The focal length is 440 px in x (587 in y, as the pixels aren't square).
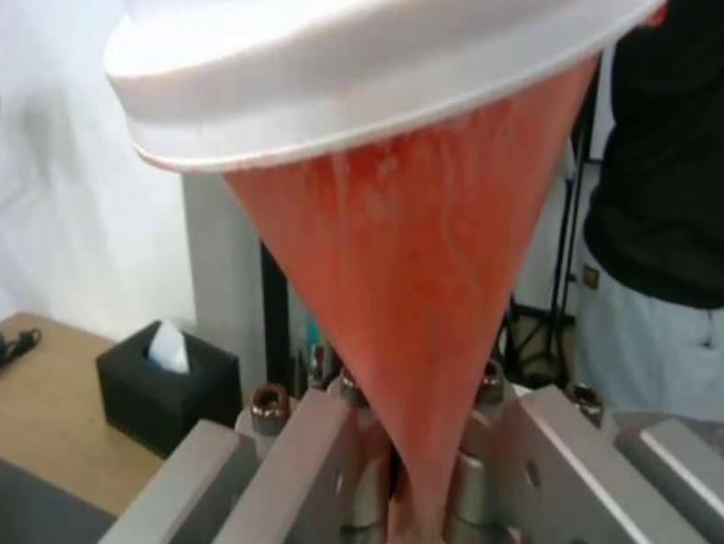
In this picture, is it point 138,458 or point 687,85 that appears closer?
point 138,458

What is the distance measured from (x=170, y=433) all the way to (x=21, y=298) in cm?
68.1

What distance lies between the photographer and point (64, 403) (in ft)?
2.513

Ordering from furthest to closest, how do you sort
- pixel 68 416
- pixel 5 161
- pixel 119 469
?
pixel 5 161 → pixel 68 416 → pixel 119 469

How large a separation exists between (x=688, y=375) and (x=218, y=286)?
905 mm

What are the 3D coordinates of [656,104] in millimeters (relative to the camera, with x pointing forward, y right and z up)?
(791, 526, 224)

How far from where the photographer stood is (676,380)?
2.769ft

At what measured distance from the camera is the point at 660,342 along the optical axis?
0.849m

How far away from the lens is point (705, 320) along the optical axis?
0.819 m

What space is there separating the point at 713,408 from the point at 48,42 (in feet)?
4.422

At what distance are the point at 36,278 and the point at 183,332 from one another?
497 millimetres

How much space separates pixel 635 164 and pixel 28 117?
119.3cm

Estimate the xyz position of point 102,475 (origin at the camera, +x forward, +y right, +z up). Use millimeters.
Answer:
(647, -386, -226)

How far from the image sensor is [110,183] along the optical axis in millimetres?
820

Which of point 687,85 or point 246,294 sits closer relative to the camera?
point 687,85

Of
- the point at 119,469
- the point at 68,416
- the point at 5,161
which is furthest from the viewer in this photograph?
the point at 5,161

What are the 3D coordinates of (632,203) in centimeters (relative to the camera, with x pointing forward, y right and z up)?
(86.6, 52.7, 10.1)

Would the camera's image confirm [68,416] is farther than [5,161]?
No

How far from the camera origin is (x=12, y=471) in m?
0.647

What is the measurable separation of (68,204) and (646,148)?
1.129 meters

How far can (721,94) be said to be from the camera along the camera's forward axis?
73.9 cm

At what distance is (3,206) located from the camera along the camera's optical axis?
972 millimetres

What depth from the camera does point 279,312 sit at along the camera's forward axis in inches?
36.39
